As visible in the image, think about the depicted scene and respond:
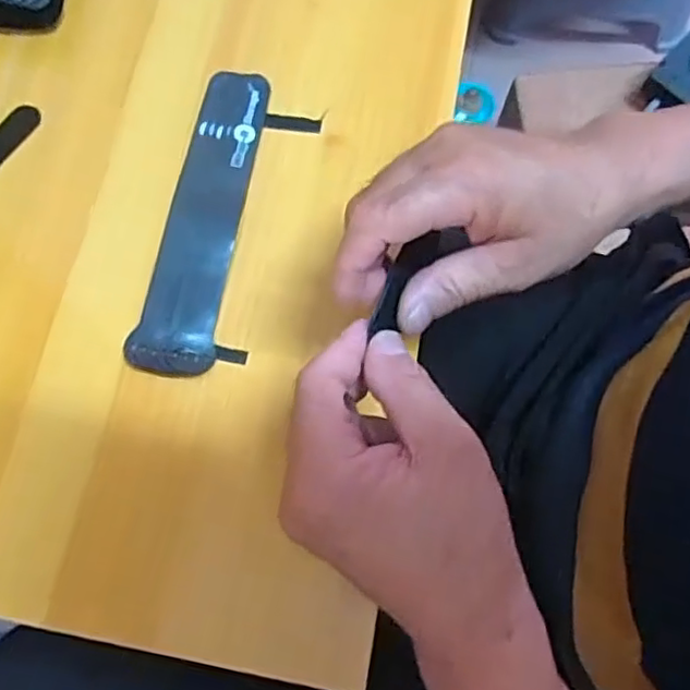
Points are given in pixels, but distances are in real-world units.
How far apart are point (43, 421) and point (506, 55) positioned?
88.0 centimetres

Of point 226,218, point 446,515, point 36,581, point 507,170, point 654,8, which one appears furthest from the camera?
point 654,8

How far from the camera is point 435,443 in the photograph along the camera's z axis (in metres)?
0.267

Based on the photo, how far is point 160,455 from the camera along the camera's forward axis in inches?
15.16

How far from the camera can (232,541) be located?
0.379m

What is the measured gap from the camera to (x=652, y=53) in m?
1.023

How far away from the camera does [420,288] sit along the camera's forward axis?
303mm

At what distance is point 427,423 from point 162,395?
0.181m

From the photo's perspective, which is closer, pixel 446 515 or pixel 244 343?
pixel 446 515

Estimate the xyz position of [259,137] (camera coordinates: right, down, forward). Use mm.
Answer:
(-54, -132, 424)

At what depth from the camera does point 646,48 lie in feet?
3.334

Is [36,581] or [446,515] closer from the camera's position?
[446,515]

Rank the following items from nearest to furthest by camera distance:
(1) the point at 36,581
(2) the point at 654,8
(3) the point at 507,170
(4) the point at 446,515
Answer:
(4) the point at 446,515 < (3) the point at 507,170 < (1) the point at 36,581 < (2) the point at 654,8

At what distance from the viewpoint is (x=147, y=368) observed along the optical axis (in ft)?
1.276

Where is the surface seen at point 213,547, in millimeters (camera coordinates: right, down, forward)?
(-72, 109, 377)

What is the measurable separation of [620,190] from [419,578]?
7.23 inches

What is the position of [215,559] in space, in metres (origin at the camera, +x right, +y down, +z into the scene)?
(-0.070, 0.115, 0.375)

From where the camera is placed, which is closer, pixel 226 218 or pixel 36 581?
pixel 36 581

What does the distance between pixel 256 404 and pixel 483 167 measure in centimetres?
19.0

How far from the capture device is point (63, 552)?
0.365m

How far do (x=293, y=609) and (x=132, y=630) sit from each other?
82 mm

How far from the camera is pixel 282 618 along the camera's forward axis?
36.7cm

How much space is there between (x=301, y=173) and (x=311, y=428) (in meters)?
0.217
